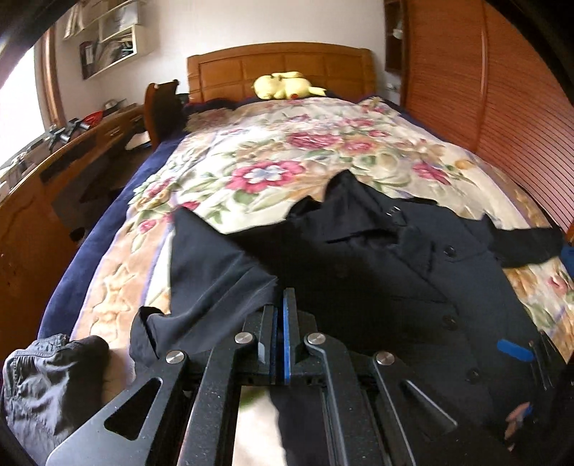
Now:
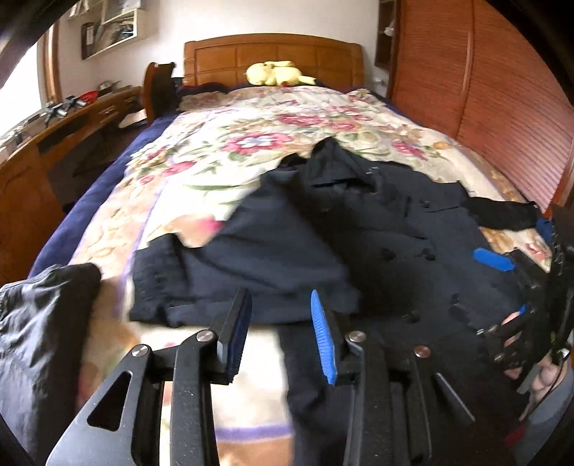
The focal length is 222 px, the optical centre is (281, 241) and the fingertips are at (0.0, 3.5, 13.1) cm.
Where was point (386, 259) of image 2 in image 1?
[404, 336]
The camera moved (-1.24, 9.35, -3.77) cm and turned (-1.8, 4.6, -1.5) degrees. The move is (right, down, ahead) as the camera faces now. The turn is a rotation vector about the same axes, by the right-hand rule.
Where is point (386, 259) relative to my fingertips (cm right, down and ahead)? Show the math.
In image 1: (404, 336)
Lens distortion: too large to triangulate
Estimated depth ~ 28.6 cm
Right of the camera ~ 14.7 cm
Down from the camera ~ 2.5 cm
Offset = (right, down, depth) - fingertips = (14.7, 2.5, 28.6) - (0.0, 3.5, 13.1) = (14.7, -1.0, 15.5) cm
Is that point where the fingertips would close? no
